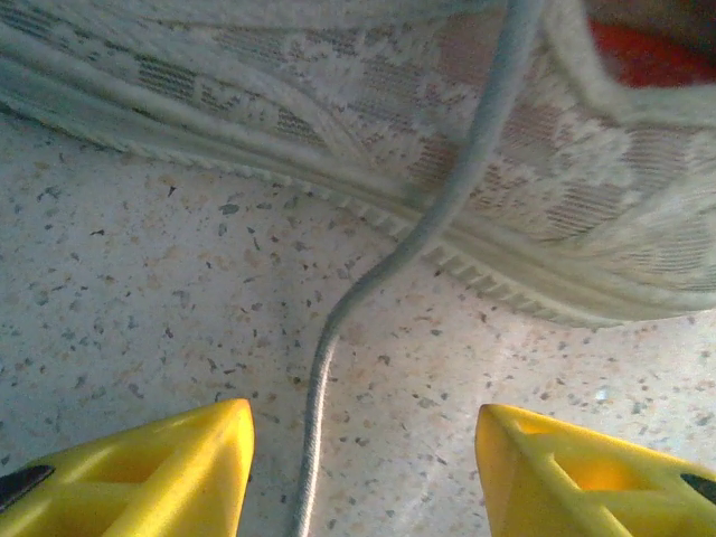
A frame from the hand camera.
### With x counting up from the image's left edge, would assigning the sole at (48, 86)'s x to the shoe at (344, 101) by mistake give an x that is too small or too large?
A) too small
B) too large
A

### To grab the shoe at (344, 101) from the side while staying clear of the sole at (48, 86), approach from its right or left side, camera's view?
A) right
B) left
A

